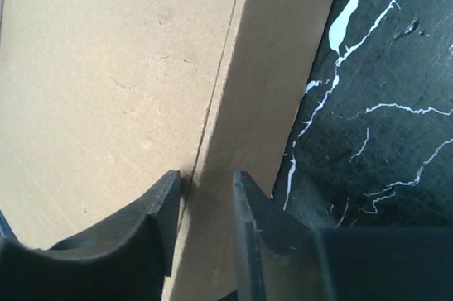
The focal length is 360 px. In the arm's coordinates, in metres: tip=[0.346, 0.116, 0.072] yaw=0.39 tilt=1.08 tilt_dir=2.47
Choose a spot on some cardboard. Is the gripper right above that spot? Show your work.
Cardboard: at (162, 26)
Spot straight below the gripper: (204, 178)
Offset right in the image ≈ -0.018 m
Offset up in the image ≈ 0.066 m
Image right, in the arm's axes = (cos(yaw), sin(yaw)) = (cos(0.39), sin(0.39)) = (0.925, 0.380)
Image up, in the arm's axes = (-sin(yaw), cos(yaw)) = (-0.380, 0.925)
Move = offset right × image right + offset up × image up = -0.018 × (0.925, 0.380) + 0.066 × (-0.380, 0.925) = (-0.042, 0.054) m
Target = tip + move = (0.346, 0.116) + (-0.042, 0.054) = (0.304, 0.170) m
Distance to move = √((-0.042)² + 0.054²) = 0.068 m
Lined up (within 0.02 m)? 0.068 ≥ 0.02, so no
